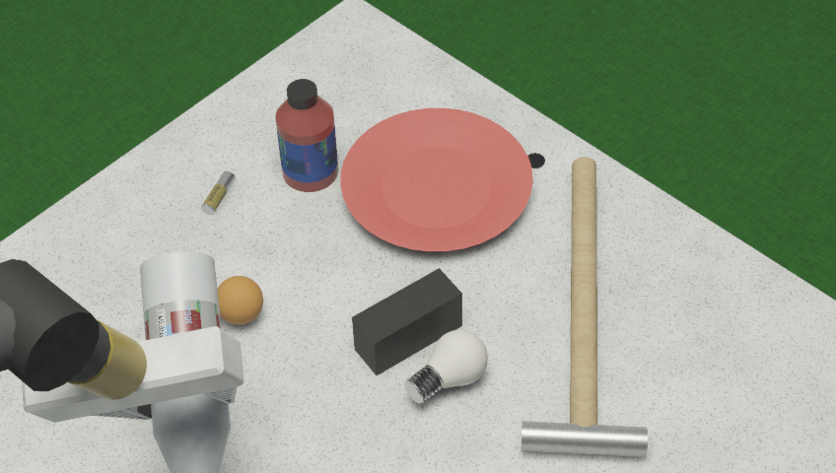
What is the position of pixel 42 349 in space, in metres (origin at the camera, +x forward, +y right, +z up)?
(0.932, -0.227, -0.068)

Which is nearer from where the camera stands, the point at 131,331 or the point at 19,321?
the point at 19,321

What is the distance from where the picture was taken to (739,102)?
100.12 inches

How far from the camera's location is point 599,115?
2530 mm

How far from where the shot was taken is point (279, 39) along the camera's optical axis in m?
2.66

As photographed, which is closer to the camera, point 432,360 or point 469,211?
point 432,360

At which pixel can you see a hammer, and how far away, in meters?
(584, 345), 1.413 meters

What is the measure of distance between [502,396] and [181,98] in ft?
4.30

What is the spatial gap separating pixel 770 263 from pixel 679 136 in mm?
1016

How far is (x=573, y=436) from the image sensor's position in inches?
53.21

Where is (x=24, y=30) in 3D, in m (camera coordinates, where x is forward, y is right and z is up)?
(2.685, -0.686, 0.360)

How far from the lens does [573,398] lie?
1.38 meters

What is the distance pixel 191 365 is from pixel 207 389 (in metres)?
0.04

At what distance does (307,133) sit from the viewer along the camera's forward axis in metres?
1.51

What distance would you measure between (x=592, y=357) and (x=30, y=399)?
535 mm

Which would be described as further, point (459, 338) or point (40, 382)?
point (459, 338)

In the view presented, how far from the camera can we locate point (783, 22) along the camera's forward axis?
2665 millimetres

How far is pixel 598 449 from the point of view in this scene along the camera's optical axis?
4.435 feet

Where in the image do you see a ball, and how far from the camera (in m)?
(240, 300), 1.433 m
